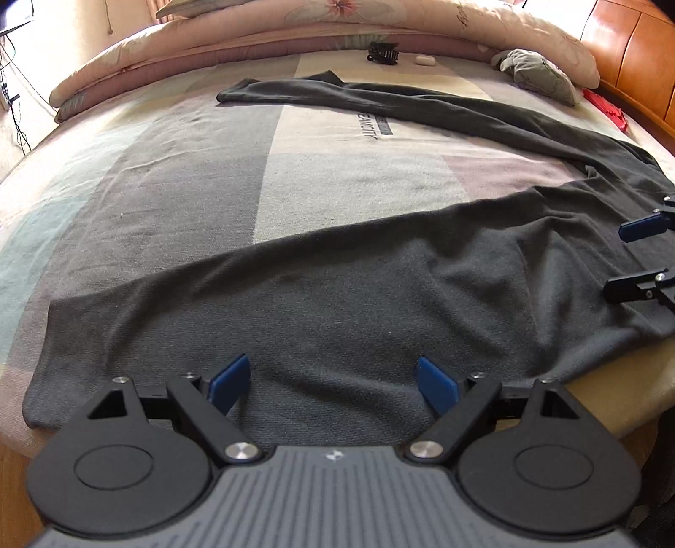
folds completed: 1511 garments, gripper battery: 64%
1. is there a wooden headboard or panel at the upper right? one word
Yes
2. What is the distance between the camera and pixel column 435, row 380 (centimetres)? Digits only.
12.4
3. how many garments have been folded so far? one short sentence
1511 garments have been folded so far.
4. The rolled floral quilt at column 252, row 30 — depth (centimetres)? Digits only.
60.9
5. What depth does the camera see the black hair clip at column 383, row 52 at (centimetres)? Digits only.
55.4
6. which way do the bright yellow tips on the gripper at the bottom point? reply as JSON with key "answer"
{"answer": "The tips on the bottom gripper are blue, not yellow, and they angle up and inward toward each other."}
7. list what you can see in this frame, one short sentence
A dark grey garment on a bed with a checked cover, folded bedding, a small black clip-like item, a white object, a grey bundle, something red, cables and gripper parts with blue tips.
